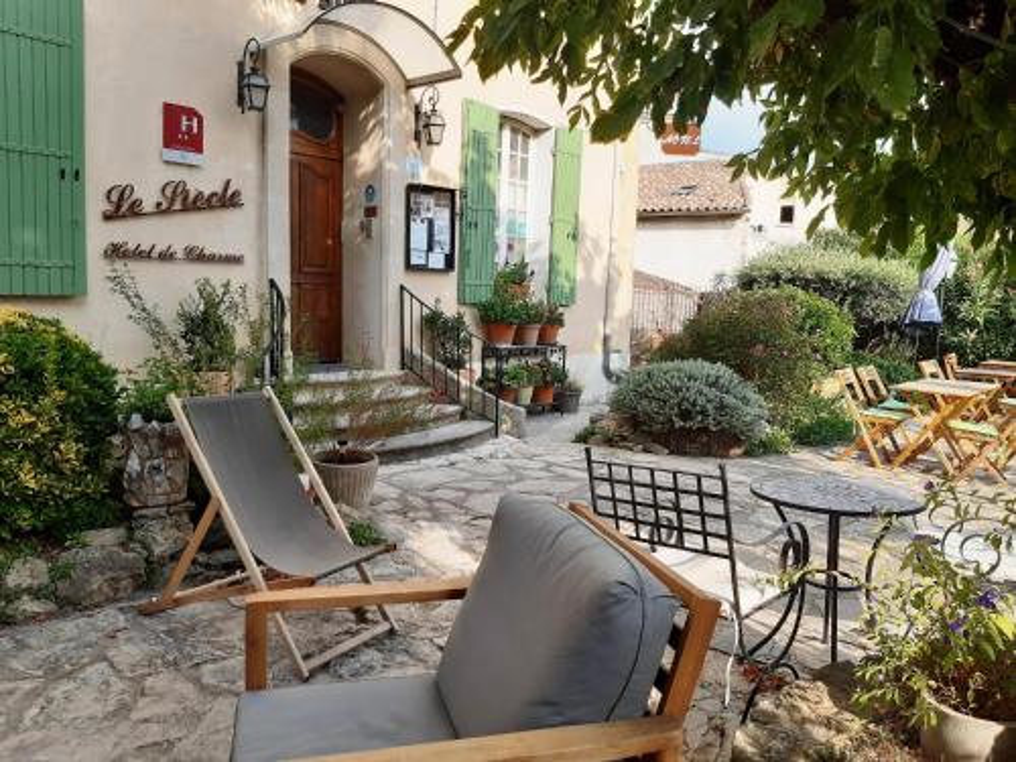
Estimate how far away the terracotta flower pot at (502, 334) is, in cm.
885.2
